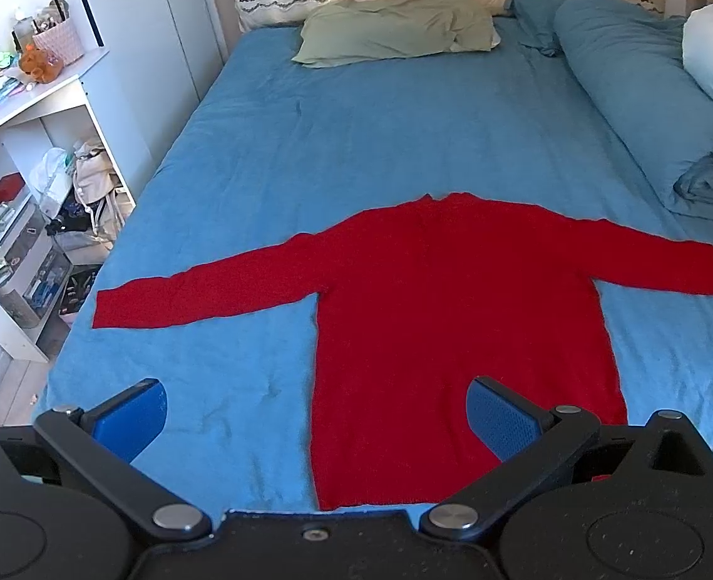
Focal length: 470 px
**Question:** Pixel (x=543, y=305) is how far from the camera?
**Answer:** 680 millimetres

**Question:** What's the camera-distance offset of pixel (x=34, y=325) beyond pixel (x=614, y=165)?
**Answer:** 237 millimetres

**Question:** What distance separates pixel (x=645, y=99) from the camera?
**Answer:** 818 millimetres

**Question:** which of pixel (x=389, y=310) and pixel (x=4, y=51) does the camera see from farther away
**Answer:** pixel (x=4, y=51)

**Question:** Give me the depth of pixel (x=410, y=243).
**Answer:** 791 millimetres

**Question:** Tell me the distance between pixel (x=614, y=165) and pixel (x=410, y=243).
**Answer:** 524 millimetres

